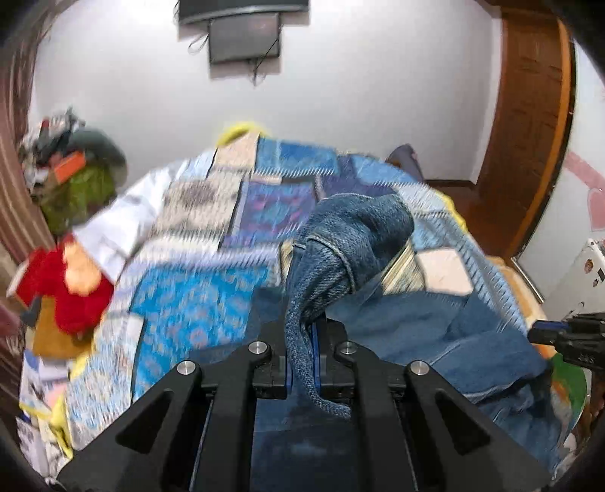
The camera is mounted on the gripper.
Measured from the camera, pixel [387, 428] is four centimetres away.
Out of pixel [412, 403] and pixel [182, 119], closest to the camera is pixel [412, 403].
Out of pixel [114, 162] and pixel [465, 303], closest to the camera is pixel [465, 303].
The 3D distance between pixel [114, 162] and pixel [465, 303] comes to one hundred eighty-six centimetres.
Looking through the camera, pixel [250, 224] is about fifty-one centimetres away.
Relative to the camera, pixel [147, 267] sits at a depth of thirty-nine centimetres.
